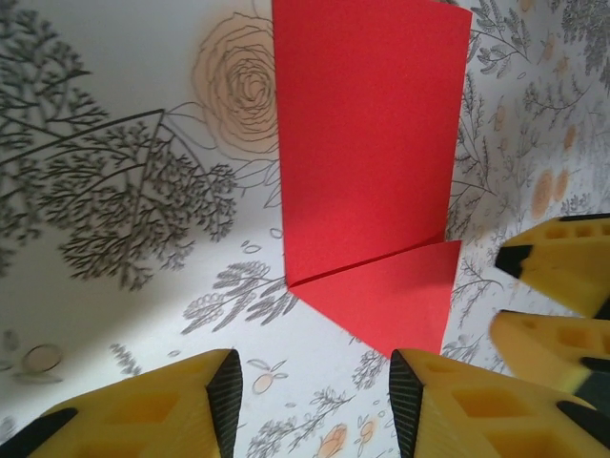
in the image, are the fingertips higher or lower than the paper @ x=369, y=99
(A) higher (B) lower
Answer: B
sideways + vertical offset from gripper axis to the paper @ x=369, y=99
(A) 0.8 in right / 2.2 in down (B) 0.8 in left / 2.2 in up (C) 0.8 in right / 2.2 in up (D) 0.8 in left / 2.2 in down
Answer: C
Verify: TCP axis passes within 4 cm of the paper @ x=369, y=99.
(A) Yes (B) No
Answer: B
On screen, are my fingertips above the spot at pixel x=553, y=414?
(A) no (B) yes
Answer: B
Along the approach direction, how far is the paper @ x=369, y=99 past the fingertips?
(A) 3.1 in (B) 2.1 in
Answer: A
